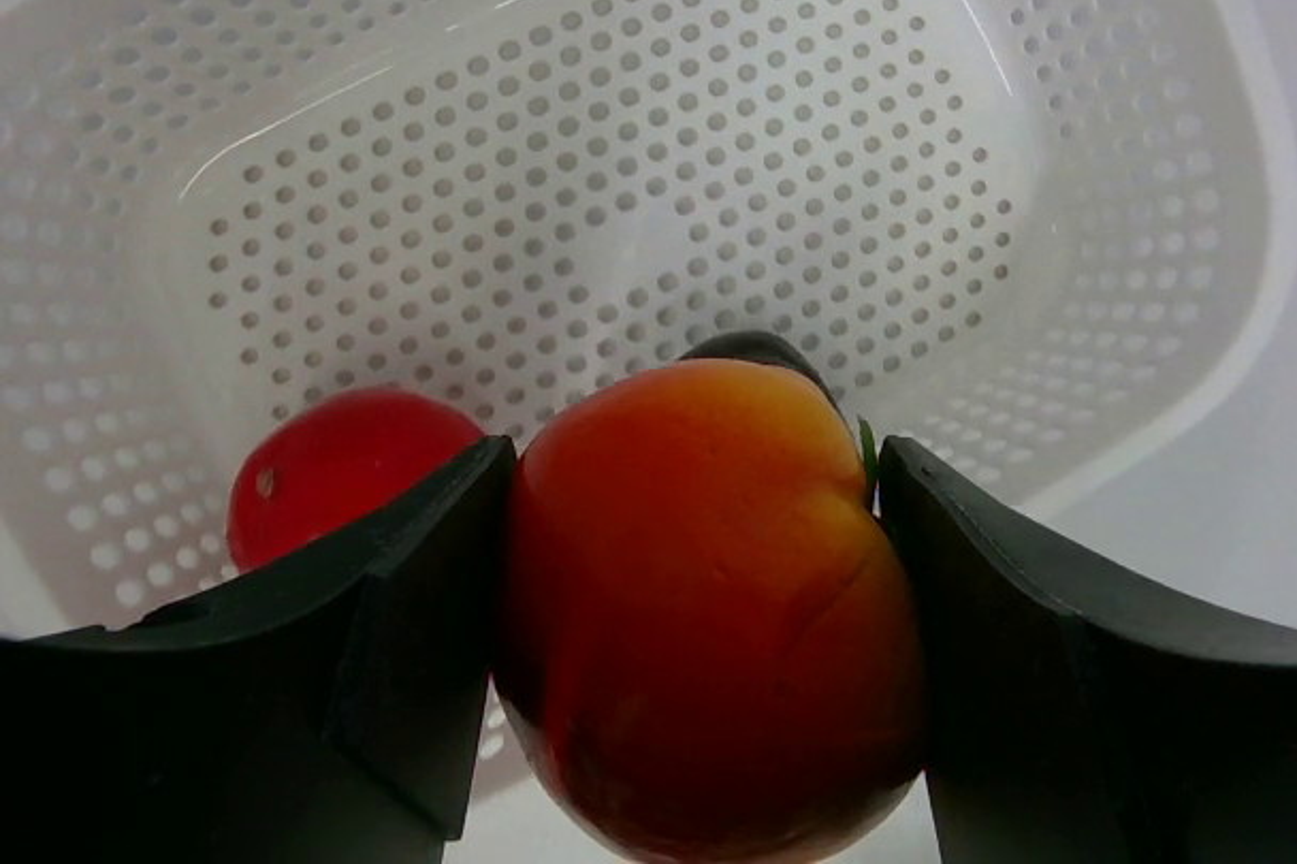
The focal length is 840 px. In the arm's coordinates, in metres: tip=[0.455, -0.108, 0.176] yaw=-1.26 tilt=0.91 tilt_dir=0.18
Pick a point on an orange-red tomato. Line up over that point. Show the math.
Orange-red tomato: at (709, 673)
Spot straight below the gripper: (698, 460)
Offset right in the image ≈ -0.007 m
Offset up in the image ≈ -0.019 m
Image right, in the arm's axes = (cos(yaw), sin(yaw)) = (cos(-1.26), sin(-1.26)) = (0.306, -0.952)
Image up, in the arm's axes = (-sin(yaw), cos(yaw)) = (0.952, 0.306)
Move = offset right * image right + offset up * image up = -0.007 * (0.306, -0.952) + (-0.019) * (0.952, 0.306) = (-0.020, 0.001) m
New position = tip + move = (0.455, -0.108) + (-0.020, 0.001) = (0.435, -0.107) m
Distance to move = sqrt((-0.020)^2 + 0.001^2) = 0.02002 m
Lined up to begin with (within 0.02 m)? 0.02002 >= 0.02, so no
